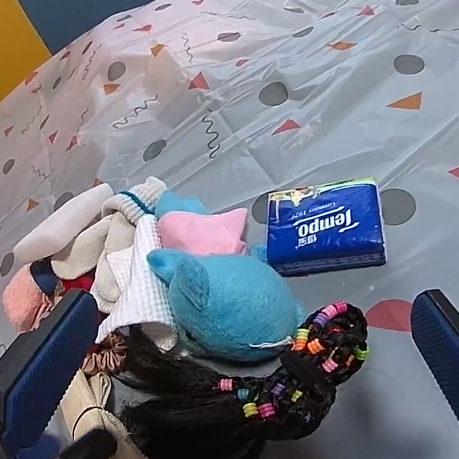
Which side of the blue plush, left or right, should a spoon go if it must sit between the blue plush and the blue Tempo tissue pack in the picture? Right
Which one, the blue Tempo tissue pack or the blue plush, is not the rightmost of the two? The blue plush
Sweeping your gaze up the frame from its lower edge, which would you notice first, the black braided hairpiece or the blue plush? The black braided hairpiece
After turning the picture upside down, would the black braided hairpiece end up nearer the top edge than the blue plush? Yes
